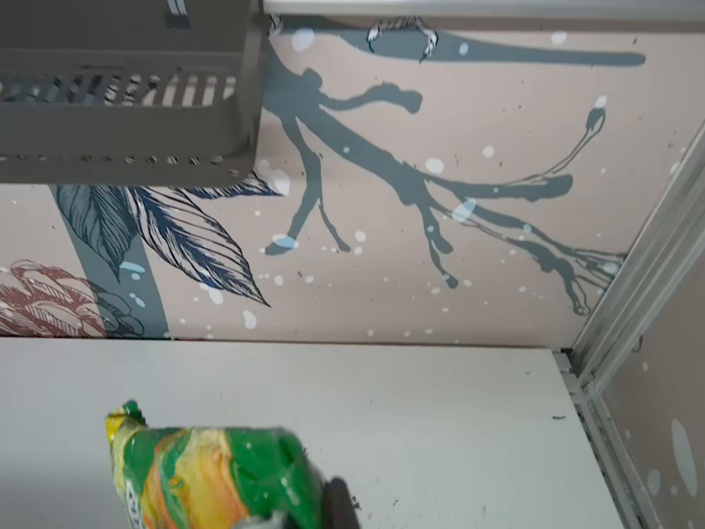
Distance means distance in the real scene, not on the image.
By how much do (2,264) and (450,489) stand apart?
1.896 ft

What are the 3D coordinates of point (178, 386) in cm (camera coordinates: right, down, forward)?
(-21.6, 14.0, 53.5)

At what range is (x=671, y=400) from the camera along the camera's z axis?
50.1 centimetres

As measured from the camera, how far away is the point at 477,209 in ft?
1.600

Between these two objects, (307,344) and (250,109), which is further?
(307,344)

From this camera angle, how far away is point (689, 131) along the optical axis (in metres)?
0.428

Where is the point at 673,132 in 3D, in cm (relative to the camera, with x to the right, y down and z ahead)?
(29.5, -11.5, 42.8)

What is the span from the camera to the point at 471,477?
1.610 ft

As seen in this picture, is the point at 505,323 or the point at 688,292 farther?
the point at 505,323

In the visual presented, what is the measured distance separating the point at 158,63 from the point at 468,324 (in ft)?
1.536

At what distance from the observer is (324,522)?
0.264 ft

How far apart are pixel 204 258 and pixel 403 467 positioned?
1.042ft

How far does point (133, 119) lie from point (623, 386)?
616mm

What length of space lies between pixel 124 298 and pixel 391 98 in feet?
1.345

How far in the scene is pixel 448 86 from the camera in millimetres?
399

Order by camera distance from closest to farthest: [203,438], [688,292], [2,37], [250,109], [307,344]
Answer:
1. [203,438]
2. [250,109]
3. [2,37]
4. [688,292]
5. [307,344]

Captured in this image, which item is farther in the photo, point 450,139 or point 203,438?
point 450,139

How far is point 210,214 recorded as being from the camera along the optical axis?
19.03 inches

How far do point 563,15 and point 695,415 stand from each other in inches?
15.19

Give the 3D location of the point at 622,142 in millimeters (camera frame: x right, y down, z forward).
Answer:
(253, -109, 435)

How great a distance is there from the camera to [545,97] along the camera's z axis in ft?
1.331

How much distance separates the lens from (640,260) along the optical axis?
51.5 cm

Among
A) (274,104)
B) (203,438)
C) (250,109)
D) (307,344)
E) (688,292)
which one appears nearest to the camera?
(203,438)
